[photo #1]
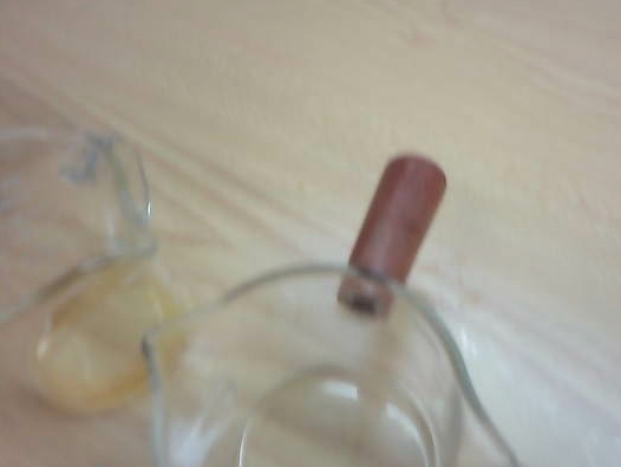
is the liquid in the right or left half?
left
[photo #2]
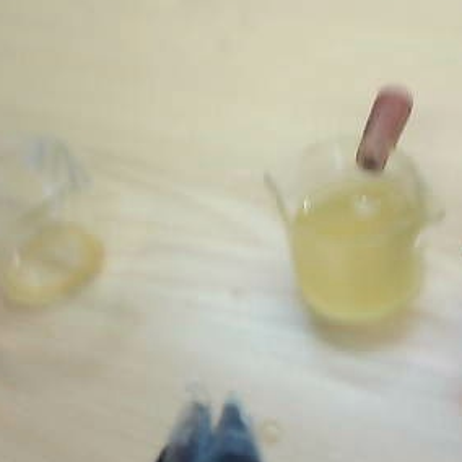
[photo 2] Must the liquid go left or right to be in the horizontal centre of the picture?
left
